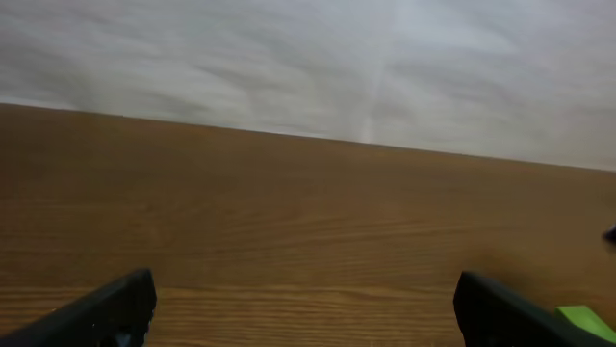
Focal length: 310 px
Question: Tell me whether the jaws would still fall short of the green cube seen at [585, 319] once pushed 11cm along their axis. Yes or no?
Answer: yes

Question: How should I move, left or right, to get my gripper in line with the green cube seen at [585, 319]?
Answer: Relative to my fingers, the green cube seen at [585, 319] is on my right.

